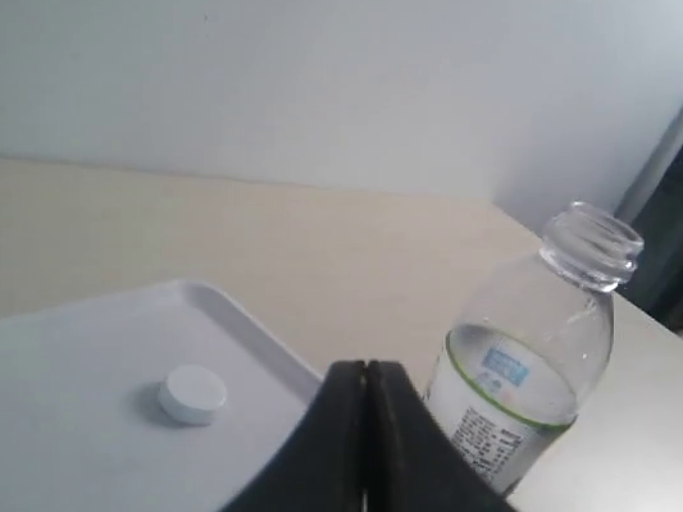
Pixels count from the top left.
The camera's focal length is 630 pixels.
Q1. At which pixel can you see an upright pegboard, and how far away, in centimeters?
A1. Not in the image.

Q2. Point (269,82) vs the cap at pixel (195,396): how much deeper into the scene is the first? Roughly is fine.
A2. 29 centimetres.

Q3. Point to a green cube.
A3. Not in this picture.

